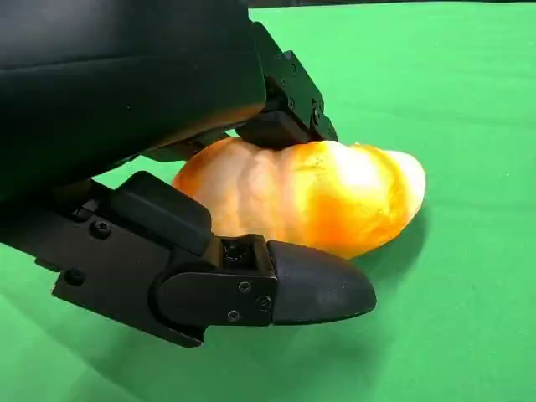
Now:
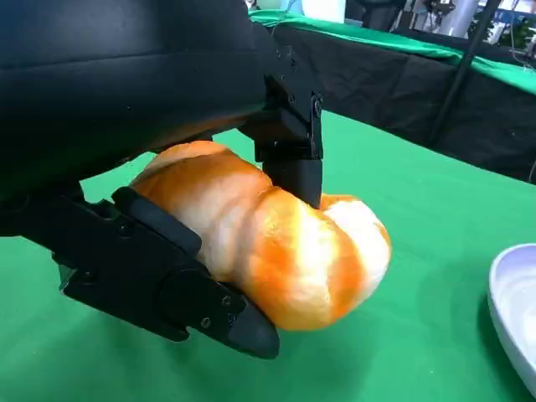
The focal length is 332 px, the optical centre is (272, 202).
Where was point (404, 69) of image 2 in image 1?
out of view
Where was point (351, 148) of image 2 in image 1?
[437, 29]
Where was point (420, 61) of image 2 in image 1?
out of view
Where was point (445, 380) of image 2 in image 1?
out of view
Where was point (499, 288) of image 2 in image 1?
out of view
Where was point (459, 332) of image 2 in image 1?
out of view
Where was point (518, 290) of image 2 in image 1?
out of view
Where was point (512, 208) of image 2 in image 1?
out of view
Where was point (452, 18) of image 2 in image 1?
out of view
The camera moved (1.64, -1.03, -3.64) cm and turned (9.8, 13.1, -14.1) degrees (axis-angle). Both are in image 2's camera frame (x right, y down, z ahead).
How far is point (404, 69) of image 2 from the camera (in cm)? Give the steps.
Match in image 1: out of view, so can't triangulate
Estimated depth ≈ 81.4 cm
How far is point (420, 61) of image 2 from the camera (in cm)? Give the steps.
Match in image 1: out of view, so can't triangulate
Estimated depth ≈ 79.0 cm
